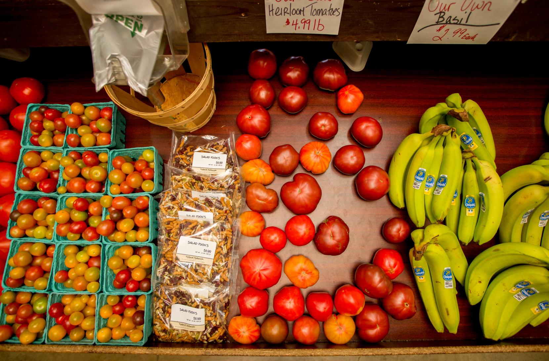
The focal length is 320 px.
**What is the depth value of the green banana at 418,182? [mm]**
Around 663 mm.

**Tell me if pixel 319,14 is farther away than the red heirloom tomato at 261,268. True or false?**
False.

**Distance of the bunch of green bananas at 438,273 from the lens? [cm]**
Around 63 cm.

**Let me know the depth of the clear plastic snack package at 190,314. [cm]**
Around 64 cm.

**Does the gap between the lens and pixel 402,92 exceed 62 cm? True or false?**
True.

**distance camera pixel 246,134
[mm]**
Around 742 mm.

